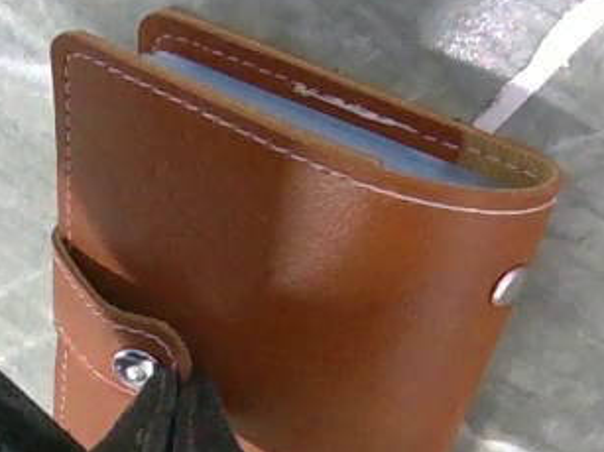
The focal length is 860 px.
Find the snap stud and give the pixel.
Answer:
[134, 370]

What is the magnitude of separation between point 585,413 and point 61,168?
93mm

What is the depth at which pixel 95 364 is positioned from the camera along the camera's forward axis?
0.153 meters

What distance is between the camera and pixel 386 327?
0.122 metres

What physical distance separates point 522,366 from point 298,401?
0.036 metres

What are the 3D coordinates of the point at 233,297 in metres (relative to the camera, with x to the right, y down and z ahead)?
(-0.011, 0.011, 0.132)

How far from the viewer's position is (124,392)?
0.491ft

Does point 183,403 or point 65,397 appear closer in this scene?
point 183,403

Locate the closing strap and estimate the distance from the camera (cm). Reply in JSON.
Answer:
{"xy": [95, 331], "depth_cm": 14.9}

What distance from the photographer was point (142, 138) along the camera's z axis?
12.9 cm

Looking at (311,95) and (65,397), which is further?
(65,397)

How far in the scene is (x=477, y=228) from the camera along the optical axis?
0.367ft

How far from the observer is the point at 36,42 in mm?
162

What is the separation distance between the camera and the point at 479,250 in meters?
0.114

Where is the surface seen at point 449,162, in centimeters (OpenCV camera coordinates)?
(2.0, -0.9, 12.3)

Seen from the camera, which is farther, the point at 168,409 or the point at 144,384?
the point at 144,384

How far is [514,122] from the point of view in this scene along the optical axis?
122 millimetres

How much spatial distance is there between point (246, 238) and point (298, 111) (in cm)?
2.1
